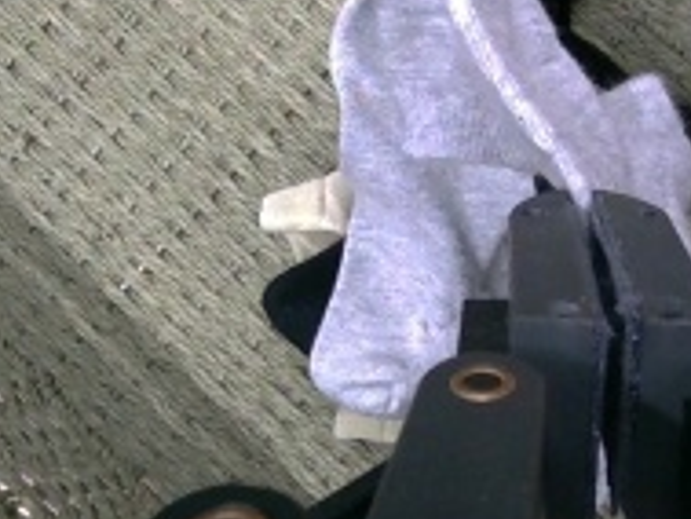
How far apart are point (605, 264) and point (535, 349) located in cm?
2.3

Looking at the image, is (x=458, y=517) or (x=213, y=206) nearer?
(x=458, y=517)

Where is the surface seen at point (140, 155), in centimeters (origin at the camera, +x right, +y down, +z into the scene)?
(-7.5, -4.0, 32.1)

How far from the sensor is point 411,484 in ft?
0.202

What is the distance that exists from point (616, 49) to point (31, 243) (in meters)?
0.231

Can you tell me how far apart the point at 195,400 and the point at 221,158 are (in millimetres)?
89

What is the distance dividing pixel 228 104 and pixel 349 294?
114mm

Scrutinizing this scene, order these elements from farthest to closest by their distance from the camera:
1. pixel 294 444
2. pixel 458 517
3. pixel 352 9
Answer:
pixel 294 444 > pixel 352 9 > pixel 458 517

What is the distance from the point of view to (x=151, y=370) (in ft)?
1.026

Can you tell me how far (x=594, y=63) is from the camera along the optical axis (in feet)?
0.890

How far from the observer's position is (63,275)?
324 millimetres

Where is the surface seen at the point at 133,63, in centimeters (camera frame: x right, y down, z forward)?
(-8.0, -7.6, 32.5)

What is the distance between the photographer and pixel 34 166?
0.330 meters

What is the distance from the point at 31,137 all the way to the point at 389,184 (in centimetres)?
17.7

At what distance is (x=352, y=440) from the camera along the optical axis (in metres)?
0.291

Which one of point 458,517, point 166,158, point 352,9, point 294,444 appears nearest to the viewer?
point 458,517

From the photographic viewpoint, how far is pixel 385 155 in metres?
0.214

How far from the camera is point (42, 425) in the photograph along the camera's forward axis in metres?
0.301

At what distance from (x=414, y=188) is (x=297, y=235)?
0.048 metres

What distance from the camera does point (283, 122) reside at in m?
0.308

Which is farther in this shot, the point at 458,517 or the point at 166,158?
the point at 166,158

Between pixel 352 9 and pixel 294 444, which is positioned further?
pixel 294 444

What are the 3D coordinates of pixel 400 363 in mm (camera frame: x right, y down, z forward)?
(17, 30, 234)
